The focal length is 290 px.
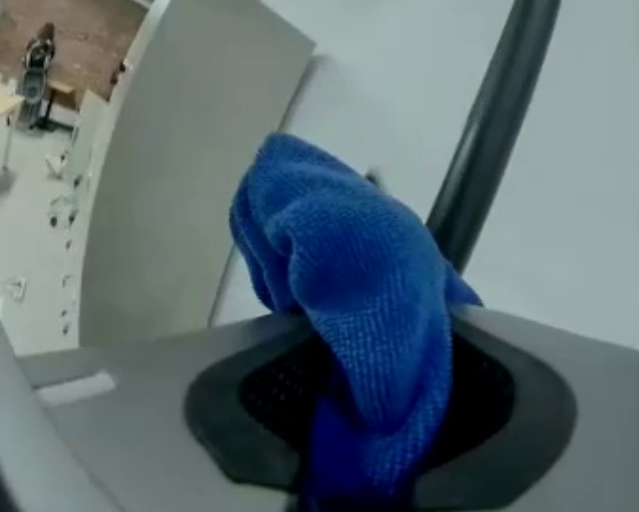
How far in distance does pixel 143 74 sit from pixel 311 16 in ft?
2.047

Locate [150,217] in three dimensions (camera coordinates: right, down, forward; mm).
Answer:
(-443, -78, 738)

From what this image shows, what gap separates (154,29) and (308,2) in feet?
2.100

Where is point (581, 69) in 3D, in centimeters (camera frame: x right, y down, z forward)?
(44.2, -29.3, 28.4)

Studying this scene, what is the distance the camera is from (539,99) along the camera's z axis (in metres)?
0.349

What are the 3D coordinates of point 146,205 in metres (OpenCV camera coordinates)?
(-0.444, -0.103, 0.715)

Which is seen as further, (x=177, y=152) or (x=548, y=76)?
(x=177, y=152)

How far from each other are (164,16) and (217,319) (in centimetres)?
89.8

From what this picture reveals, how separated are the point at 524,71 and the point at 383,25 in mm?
702

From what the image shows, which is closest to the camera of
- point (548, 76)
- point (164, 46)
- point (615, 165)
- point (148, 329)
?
point (615, 165)

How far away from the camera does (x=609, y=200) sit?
0.297 meters

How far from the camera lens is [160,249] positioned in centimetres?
80.2

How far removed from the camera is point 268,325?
0.103 m

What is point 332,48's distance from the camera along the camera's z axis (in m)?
0.695

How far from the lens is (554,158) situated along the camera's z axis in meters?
0.350

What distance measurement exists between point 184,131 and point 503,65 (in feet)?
2.445

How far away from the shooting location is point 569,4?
0.848ft

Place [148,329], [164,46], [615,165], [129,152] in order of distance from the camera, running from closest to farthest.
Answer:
1. [615,165]
2. [164,46]
3. [129,152]
4. [148,329]

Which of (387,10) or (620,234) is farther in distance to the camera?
(387,10)

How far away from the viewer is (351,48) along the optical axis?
0.643 meters

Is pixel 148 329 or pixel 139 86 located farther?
pixel 148 329

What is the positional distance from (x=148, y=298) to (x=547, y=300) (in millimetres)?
980

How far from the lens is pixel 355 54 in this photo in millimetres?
632
